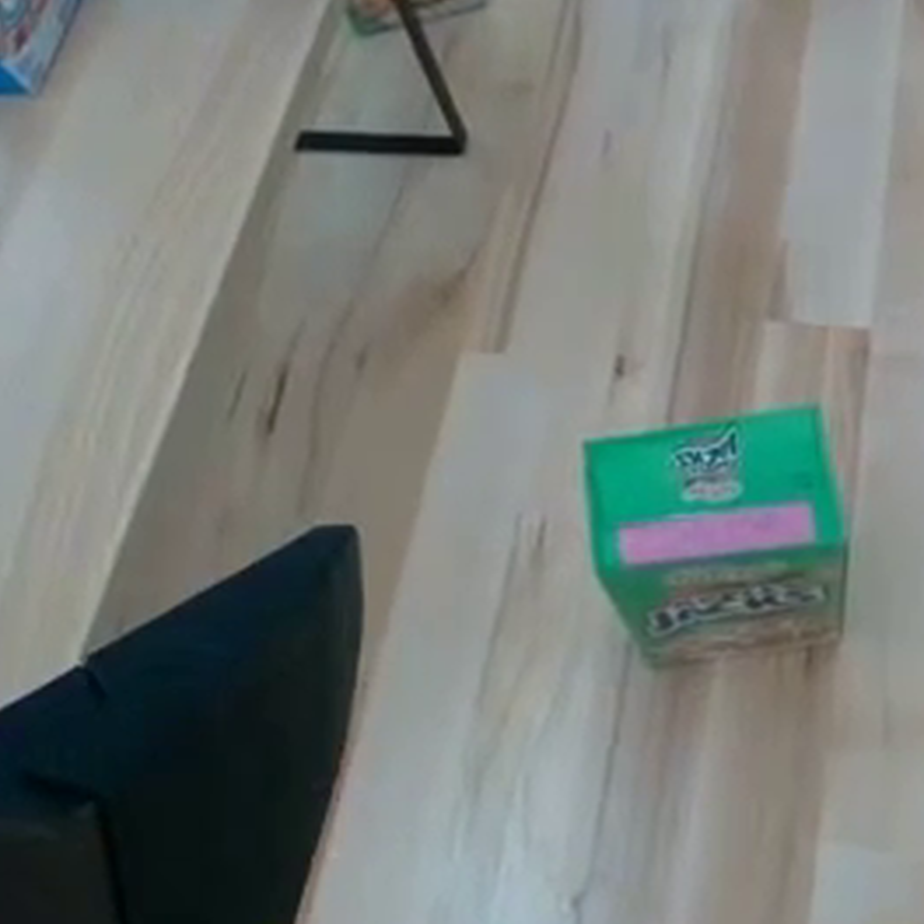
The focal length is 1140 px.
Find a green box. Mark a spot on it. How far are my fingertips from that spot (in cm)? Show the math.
Where the fingertips would meet: pixel (650, 575), depth ≈ 11.0 cm
Green box: pixel (712, 540), depth ≈ 32.0 cm
Ahead = object depth − fingertip depth = 32.0 − 11.0 = 21.0 cm
Right of the fingertips ≈ 3.7 cm
Down from the fingertips ≈ 2.7 cm
Distance = √(ahead² + right² + down²) = √(21.0² + 3.7² + 2.7²) = 21.5 cm
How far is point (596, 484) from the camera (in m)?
0.335
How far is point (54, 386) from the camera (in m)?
0.358
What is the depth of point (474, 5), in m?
0.605
